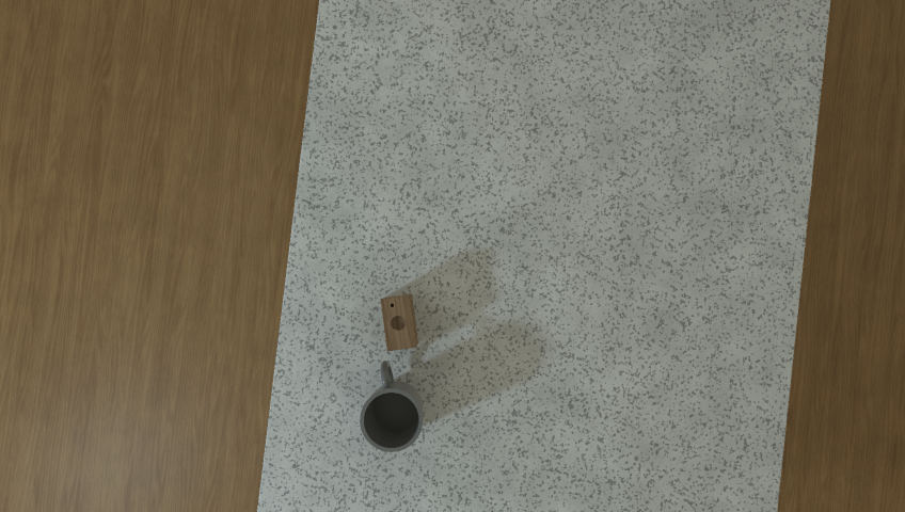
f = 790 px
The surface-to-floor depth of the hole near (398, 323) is 7 millimeters.
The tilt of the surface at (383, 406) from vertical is 90 deg.
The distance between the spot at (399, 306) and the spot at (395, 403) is 149 millimeters.
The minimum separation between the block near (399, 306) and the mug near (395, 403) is 14 millimeters.
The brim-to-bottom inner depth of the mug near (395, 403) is 89 millimeters.
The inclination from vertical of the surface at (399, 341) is 90 deg.
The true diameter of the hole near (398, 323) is 19 millimeters.
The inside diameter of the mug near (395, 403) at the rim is 70 millimeters.
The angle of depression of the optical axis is 89 deg.
